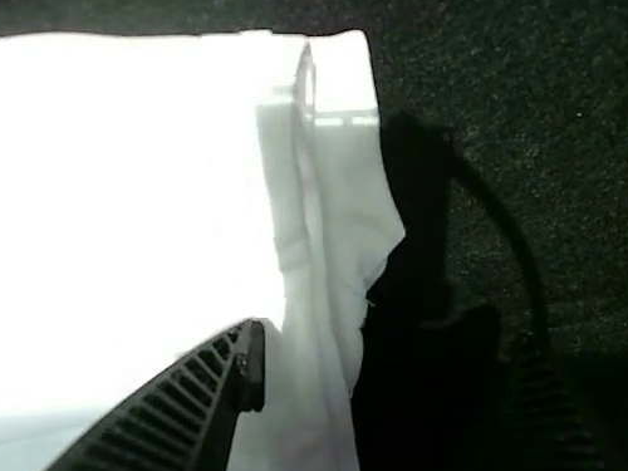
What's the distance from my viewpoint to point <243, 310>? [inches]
approx. 5.4 inches
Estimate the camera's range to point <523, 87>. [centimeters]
approx. 13.6 centimeters
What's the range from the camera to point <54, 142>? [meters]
approx. 0.130 meters
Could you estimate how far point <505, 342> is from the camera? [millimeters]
approx. 166 millimeters
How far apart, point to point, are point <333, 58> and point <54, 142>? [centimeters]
approx. 6.7 centimeters
